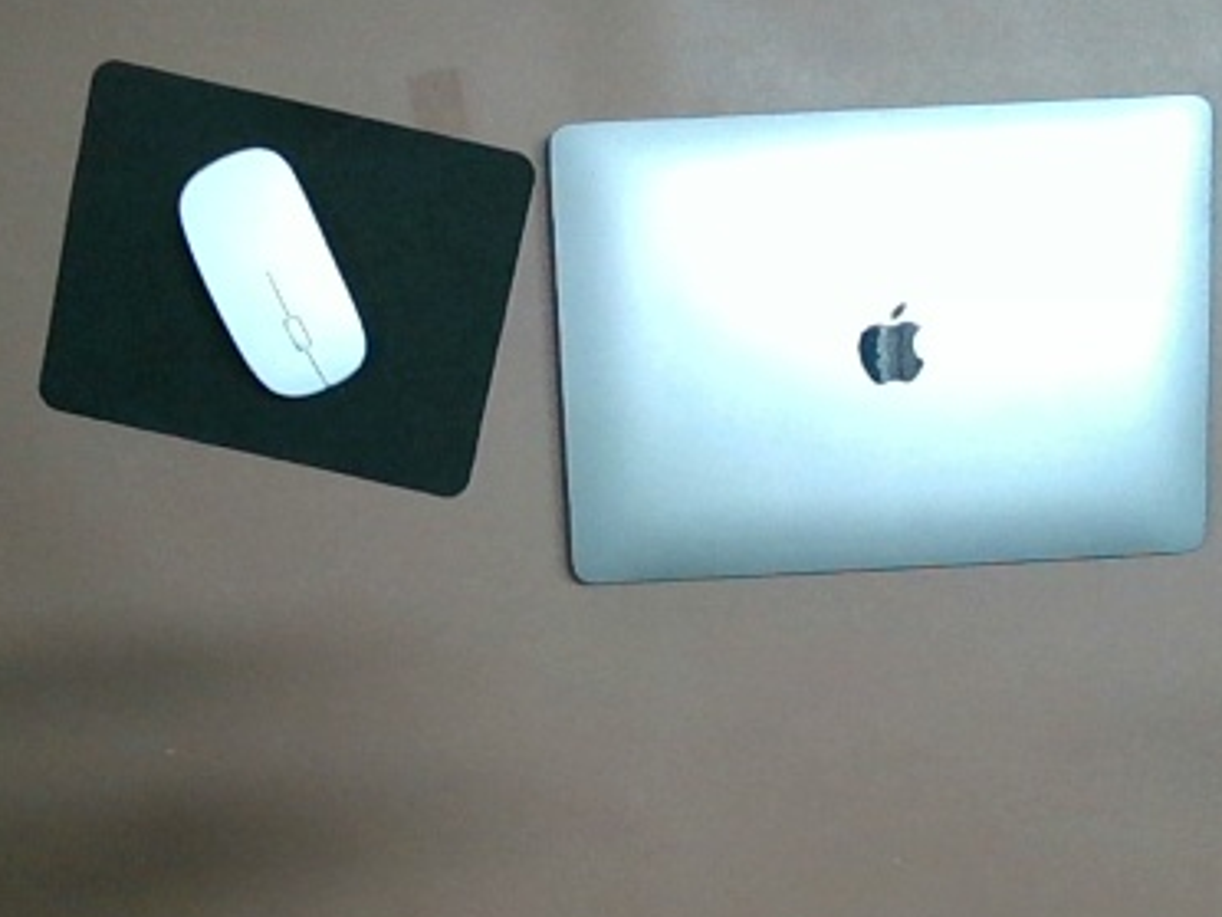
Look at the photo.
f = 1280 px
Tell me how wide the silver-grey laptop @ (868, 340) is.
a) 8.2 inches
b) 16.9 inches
a
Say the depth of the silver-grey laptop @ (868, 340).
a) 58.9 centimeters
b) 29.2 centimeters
a
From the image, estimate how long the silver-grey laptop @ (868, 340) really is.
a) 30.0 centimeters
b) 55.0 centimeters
a
